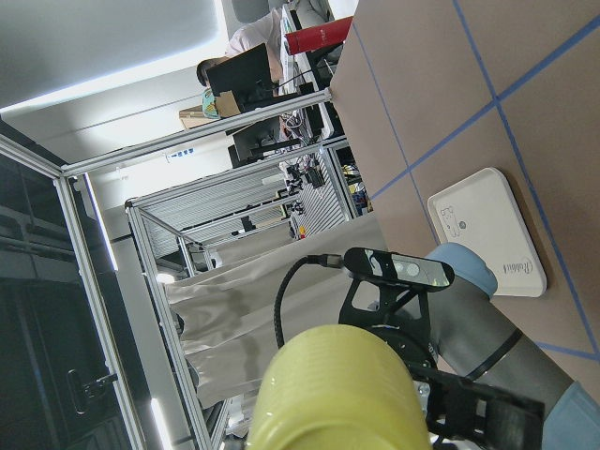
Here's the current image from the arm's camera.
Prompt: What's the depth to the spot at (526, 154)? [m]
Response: Maybe 0.617m.

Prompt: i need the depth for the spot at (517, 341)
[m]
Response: 0.448m.

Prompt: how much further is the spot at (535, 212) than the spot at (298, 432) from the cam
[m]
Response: Looks like 0.438m.

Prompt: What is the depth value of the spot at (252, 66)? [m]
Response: It's 2.162m away.

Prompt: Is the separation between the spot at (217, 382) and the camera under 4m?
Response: yes

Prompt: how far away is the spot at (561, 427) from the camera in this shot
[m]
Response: Roughly 0.398m from the viewpoint.

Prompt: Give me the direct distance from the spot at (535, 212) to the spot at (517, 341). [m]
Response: Looks like 0.266m.

